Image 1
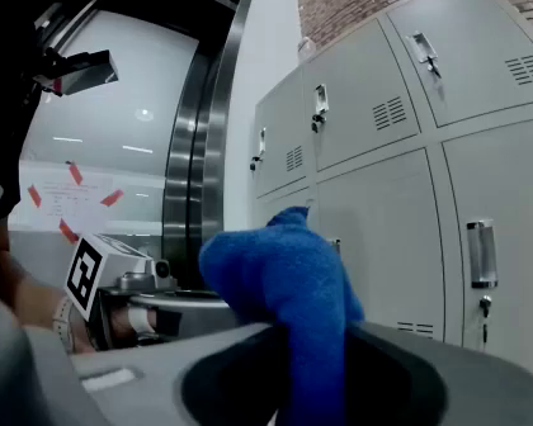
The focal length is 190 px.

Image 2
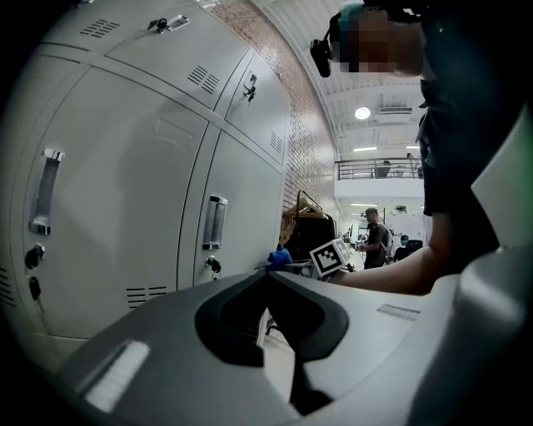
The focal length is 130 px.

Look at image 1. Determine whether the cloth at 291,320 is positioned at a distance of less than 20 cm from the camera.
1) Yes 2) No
1)
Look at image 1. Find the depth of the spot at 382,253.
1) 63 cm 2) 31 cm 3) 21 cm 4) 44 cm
2)
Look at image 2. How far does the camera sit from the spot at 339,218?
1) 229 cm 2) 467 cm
2)
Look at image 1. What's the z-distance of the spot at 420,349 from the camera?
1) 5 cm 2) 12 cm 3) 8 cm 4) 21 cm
1)
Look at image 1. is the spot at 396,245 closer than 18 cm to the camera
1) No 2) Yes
1)
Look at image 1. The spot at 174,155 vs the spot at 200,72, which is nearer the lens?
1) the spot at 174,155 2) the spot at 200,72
1)
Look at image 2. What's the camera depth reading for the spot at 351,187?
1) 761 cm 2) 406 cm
2)
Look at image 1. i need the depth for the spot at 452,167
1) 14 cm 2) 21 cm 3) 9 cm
2)
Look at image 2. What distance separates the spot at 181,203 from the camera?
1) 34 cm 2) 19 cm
2)
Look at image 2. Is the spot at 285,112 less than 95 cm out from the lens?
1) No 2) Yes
2)
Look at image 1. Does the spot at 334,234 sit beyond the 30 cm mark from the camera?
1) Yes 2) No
1)
